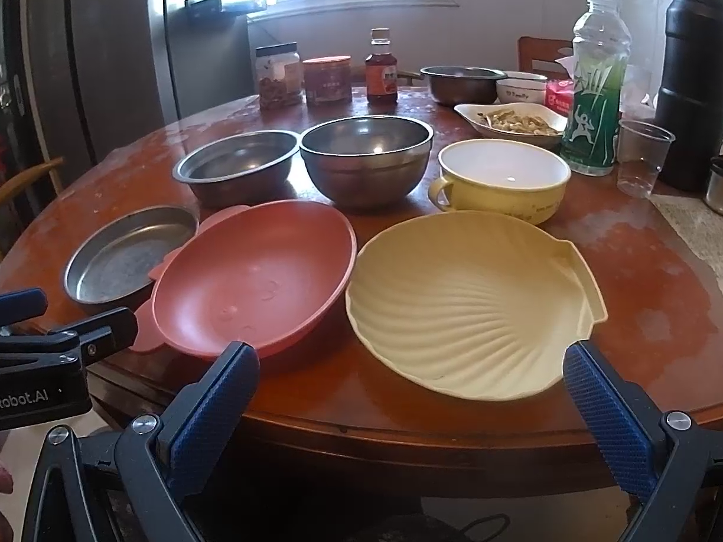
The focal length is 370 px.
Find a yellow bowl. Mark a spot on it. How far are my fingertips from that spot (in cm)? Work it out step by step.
Where the fingertips would meet: at (417, 339), depth ≈ 12.9 cm
Yellow bowl: at (474, 182), depth ≈ 25.7 cm
Ahead = object depth - fingertip depth = 25.7 - 12.9 = 12.8 cm
Right of the fingertips ≈ 4.2 cm
Down from the fingertips ≈ -7.7 cm
Total distance = √(ahead² + right² + down²) = √(12.8² + 4.2² + (-7.7)²) = 15.5 cm
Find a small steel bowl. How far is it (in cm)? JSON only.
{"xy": [366, 163], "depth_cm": 26.3}
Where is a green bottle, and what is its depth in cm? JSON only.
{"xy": [602, 38], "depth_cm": 30.4}
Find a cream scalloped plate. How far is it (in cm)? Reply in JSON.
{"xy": [471, 304], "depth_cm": 21.1}
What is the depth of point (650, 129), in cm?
33.5
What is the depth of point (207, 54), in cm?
105.0
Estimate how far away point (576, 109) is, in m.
0.36
